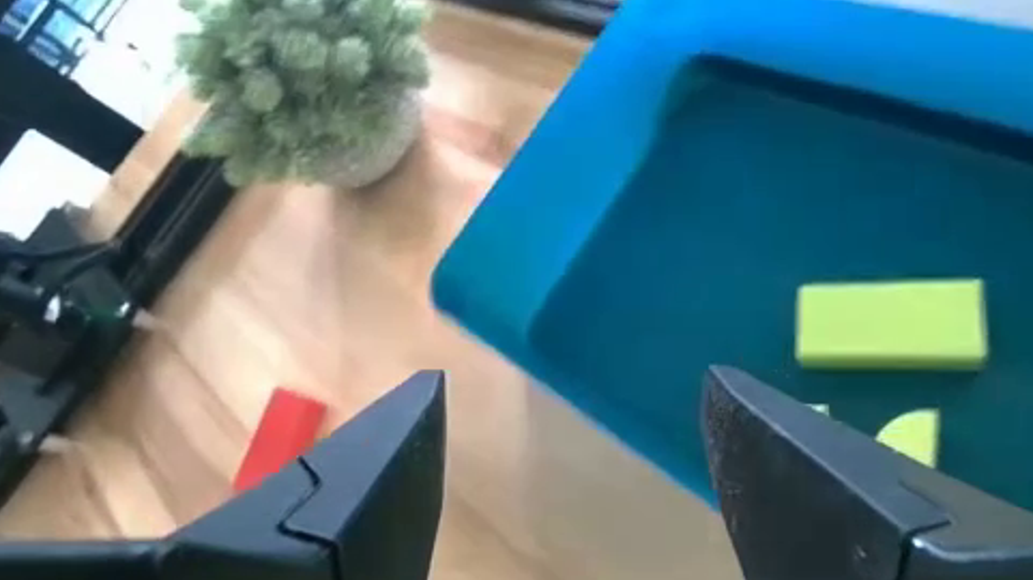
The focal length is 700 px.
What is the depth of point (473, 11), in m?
0.468
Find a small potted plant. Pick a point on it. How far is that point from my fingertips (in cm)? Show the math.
Where the fingertips would meet: pixel (581, 396), depth ≈ 10.9 cm
Small potted plant: pixel (299, 48), depth ≈ 33.4 cm
Forward = object depth - fingertip depth = 33.4 - 10.9 = 22.5 cm
Right of the fingertips ≈ -11.3 cm
Down from the fingertips ≈ -12.8 cm
Distance = sqrt(forward^2 + right^2 + down^2) = sqrt(22.5^2 + (-11.3)^2 + (-12.8)^2) = 28.2 cm
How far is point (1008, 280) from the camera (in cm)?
25.5
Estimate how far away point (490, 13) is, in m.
0.458
